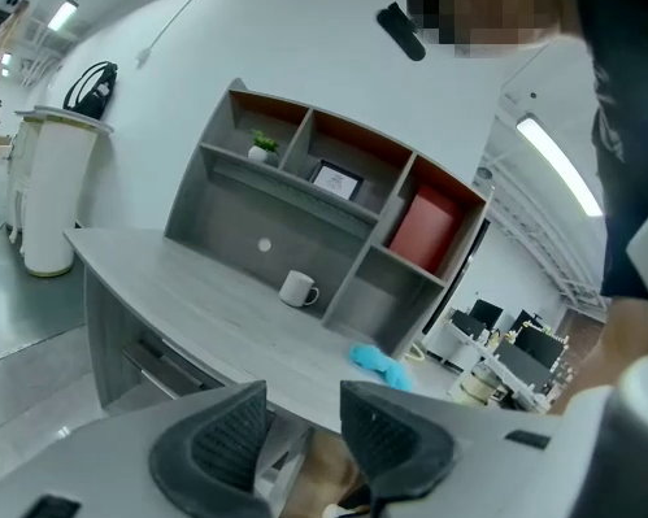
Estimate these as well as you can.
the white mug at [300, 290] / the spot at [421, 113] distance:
76 cm
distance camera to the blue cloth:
42 cm
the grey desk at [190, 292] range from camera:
37 cm
